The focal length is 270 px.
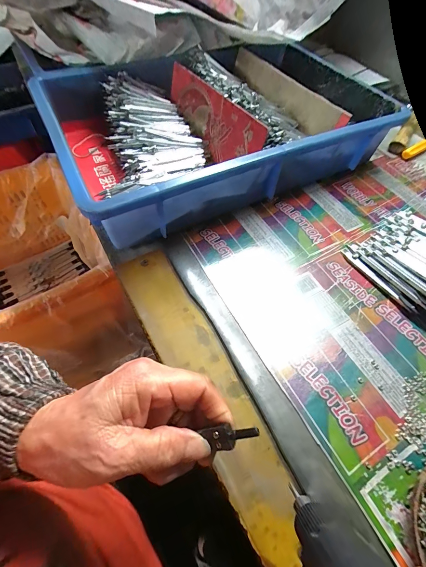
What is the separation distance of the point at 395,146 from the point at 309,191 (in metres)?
0.19

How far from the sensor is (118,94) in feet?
1.26

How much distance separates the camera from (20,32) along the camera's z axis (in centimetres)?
39.3

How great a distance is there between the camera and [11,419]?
0.16 meters

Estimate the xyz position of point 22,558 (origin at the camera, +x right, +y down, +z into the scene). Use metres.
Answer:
(-0.123, 0.178, 0.177)

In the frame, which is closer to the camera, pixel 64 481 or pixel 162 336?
pixel 64 481

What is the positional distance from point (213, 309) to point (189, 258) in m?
0.07

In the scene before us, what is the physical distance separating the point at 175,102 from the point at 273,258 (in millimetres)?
297

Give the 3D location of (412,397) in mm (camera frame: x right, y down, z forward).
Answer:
(175, 100, 238)

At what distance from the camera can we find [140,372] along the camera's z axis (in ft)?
0.55

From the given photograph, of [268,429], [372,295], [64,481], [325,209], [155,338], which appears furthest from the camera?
[325,209]

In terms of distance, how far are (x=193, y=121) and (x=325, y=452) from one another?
44.6 cm

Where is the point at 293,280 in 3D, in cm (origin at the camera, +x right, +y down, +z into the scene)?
(8.9, -0.3, 30.0)

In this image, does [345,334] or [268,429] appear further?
[345,334]

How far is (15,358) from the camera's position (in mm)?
196

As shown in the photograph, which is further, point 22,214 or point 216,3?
point 22,214

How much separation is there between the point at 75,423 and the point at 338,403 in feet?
0.66

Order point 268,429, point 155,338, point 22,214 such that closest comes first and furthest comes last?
point 268,429 < point 155,338 < point 22,214

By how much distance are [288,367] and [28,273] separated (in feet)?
2.35

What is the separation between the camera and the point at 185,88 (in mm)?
399

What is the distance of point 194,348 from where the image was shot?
0.25 meters

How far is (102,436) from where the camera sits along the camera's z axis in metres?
0.15

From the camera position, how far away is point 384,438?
0.22m
